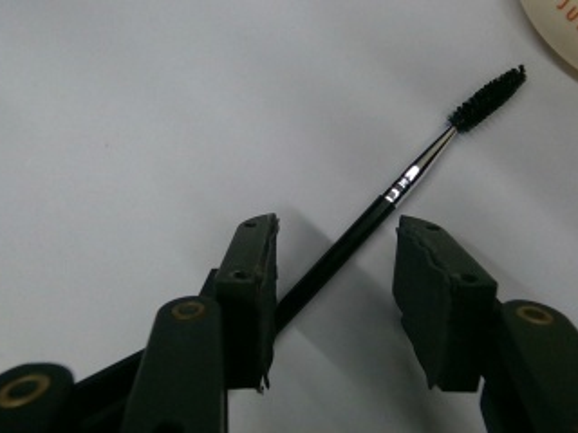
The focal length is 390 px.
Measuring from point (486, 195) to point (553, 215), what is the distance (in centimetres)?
1.9

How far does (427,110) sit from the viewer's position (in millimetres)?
118

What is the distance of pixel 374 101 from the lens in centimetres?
12.0

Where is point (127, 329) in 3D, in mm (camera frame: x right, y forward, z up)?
(-48, 116, -33)

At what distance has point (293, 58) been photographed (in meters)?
0.126

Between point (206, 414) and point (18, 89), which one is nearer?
point (206, 414)

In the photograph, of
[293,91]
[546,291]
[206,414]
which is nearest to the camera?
[206,414]

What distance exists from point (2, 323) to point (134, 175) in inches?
2.39

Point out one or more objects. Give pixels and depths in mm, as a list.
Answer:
- thin black brush (385, 210): 112 mm

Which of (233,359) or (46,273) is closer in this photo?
(233,359)

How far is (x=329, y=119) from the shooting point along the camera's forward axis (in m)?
0.121

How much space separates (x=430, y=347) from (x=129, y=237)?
0.092 meters

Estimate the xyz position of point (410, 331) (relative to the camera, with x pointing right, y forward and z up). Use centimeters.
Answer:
(2.7, 8.4, -2.5)

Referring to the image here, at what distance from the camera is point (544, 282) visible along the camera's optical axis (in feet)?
0.342

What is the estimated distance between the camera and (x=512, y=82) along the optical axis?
0.111m

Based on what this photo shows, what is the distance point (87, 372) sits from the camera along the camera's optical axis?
0.116 m

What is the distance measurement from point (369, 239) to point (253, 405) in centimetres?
5.6

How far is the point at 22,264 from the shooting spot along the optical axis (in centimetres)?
12.4
